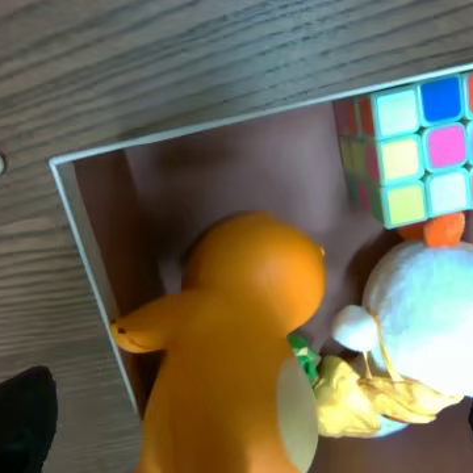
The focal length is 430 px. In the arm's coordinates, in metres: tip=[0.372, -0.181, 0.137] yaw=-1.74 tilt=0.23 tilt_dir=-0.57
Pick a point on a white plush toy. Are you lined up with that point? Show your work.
White plush toy: pixel (444, 294)
Going straight down, the gripper lands at: (247, 273)
Error right in the image ≈ 0.084 m
Error up in the image ≈ -0.012 m
Image right, in the arm's axes = (cos(yaw), sin(yaw)) = (cos(-1.74), sin(-1.74)) = (-0.168, -0.986)
Image up, in the arm's axes = (-sin(yaw), cos(yaw)) = (0.986, -0.168)
Move = error right × image right + error up × image up = 0.084 × (-0.168, -0.986) + (-0.012) × (0.986, -0.168) = (-0.026, -0.081) m
New position = tip + move = (0.372, -0.181) + (-0.026, -0.081) = (0.346, -0.262) m
Distance to move = √((-0.026)² + (-0.081)²) = 0.085 m
Lined up (within 0.02 m)? 0.085 ≥ 0.02, so no
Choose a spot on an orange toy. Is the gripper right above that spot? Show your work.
Orange toy: pixel (231, 421)
Going straight down, the gripper lands at: (247, 273)
Error right in the image ≈ -0.007 m
Error up in the image ≈ -0.028 m
Image right, in the arm's axes = (cos(yaw), sin(yaw)) = (cos(-1.74), sin(-1.74)) = (-0.168, -0.986)
Image up, in the arm's axes = (-sin(yaw), cos(yaw)) = (0.986, -0.168)
Move = error right × image right + error up × image up = -0.007 × (-0.168, -0.986) + (-0.028) × (0.986, -0.168) = (-0.026, 0.012) m
New position = tip + move = (0.372, -0.181) + (-0.026, 0.012) = (0.346, -0.169) m
Distance to move = √((-0.026)² + 0.012²) = 0.029 m
Lined up (within 0.02 m)? 0.029 ≥ 0.02, so no
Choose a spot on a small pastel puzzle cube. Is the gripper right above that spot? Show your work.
Small pastel puzzle cube: pixel (425, 132)
Going straight down, the gripper lands at: (247, 273)
Error right in the image ≈ 0.072 m
Error up in the image ≈ 0.056 m
Image right, in the arm's axes = (cos(yaw), sin(yaw)) = (cos(-1.74), sin(-1.74)) = (-0.168, -0.986)
Image up, in the arm's axes = (-sin(yaw), cos(yaw)) = (0.986, -0.168)
Move = error right × image right + error up × image up = 0.072 × (-0.168, -0.986) + 0.056 × (0.986, -0.168) = (0.043, -0.080) m
New position = tip + move = (0.372, -0.181) + (0.043, -0.080) = (0.415, -0.261) m
Distance to move = √(0.043² + (-0.080)²) = 0.091 m
Lined up (within 0.02 m)? 0.091 ≥ 0.02, so no
